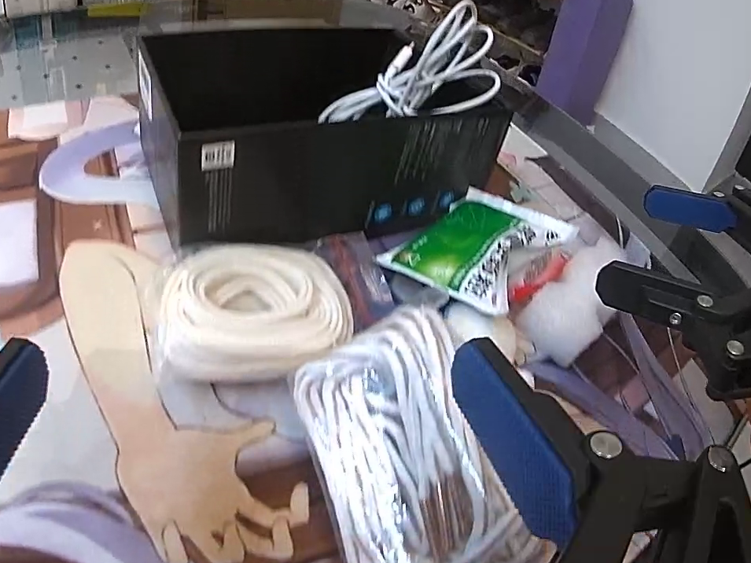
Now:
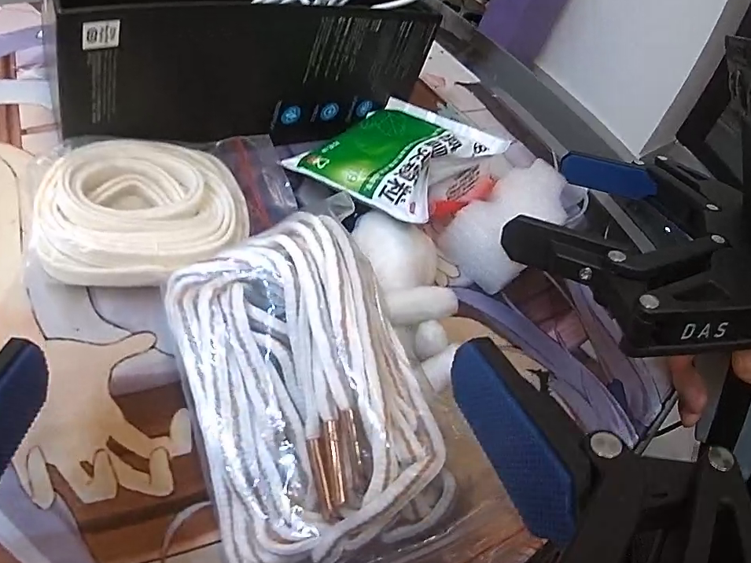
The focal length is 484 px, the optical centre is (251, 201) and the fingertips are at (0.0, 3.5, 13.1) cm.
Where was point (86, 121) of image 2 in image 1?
[203, 229]
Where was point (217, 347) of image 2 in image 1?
[341, 430]
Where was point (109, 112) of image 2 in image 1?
[224, 221]
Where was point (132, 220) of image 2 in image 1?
[252, 322]
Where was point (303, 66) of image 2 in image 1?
[394, 170]
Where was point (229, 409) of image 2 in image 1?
[354, 481]
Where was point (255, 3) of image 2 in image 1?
[351, 117]
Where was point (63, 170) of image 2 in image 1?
[186, 276]
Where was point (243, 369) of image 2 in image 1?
[364, 446]
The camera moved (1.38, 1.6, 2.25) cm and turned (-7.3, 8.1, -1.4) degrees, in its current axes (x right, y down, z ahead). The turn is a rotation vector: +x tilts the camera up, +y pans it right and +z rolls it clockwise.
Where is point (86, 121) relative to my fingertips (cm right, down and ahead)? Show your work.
In image 1: (203, 229)
Lens distortion: too large to triangulate
Estimated depth ≈ 17.3 cm
Right of the camera ≈ -6.2 cm
Down from the camera ≈ -3.0 cm
From the fingertips = (right, down, depth) − fingertips = (-6.2, -3.0, 17.3) − (0.0, 3.5, 13.1) = (-6.2, -6.5, 4.2) cm
Between the fingers? no
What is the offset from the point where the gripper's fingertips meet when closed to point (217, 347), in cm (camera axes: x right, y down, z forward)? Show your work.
In image 1: (341, 430)
Lens distortion: too large to triangulate
Estimated depth ≈ 12.2 cm
Right of the camera = (x − centre x) × depth ÷ focal length = (217 − 251) × 12.2 ÷ 484 = -0.9 cm
Down from the camera = (y − centre y) × depth ÷ focal length = (347 − 201) × 12.2 ÷ 484 = 3.7 cm
From the fingertips = (right, down, depth) − fingertips = (-0.9, 3.7, 12.2) − (0.0, 3.5, 13.1) = (-0.9, 0.2, -0.9) cm
Between the fingers? yes
